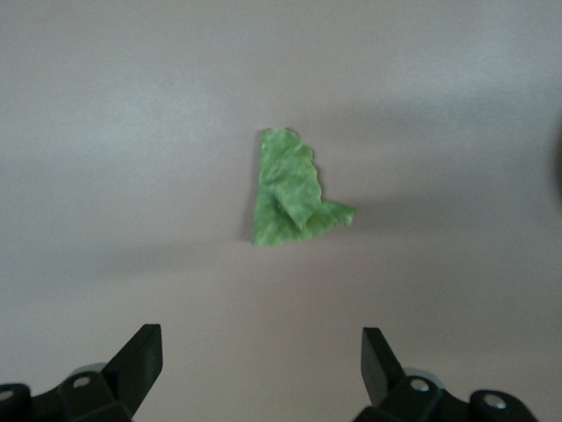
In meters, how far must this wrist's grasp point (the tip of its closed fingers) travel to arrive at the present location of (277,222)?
0.179

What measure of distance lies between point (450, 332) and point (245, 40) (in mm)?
376

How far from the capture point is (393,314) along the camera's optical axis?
0.377m

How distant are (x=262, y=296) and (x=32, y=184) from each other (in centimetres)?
25.8

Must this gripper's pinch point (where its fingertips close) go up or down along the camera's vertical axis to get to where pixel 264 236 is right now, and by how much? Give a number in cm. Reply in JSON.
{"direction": "up", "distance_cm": 4.0}

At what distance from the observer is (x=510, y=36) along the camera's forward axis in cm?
31.0

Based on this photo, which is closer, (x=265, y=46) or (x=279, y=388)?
(x=265, y=46)

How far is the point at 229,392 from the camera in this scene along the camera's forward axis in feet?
1.307

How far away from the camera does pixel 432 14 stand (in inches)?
11.97

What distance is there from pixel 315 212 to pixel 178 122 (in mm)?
157

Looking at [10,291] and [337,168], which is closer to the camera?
[337,168]

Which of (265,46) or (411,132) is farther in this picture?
(411,132)

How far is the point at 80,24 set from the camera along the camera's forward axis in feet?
0.988

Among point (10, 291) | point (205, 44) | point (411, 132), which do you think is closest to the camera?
point (205, 44)

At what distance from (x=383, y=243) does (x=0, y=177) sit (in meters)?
0.391

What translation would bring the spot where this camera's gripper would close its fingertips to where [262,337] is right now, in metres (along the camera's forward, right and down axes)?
(0.217, -0.014, 0.075)

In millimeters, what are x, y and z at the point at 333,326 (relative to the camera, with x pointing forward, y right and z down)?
(380, 55, 125)

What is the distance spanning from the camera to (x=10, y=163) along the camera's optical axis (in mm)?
330

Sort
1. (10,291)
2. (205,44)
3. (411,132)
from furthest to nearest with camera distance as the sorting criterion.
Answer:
(10,291), (411,132), (205,44)

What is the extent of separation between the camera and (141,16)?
0.300m

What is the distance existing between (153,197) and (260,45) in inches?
7.01

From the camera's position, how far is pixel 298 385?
39.7 cm

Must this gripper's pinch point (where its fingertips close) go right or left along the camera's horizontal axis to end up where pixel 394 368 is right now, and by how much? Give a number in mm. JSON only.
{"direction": "right", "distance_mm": 48}

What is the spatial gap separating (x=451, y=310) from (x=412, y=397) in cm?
32.1

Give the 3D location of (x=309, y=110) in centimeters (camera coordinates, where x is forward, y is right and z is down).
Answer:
(32.3, 2.4, -9.9)

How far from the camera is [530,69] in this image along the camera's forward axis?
1.039 feet

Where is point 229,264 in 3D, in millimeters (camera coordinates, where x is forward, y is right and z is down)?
(360, -57, 52)
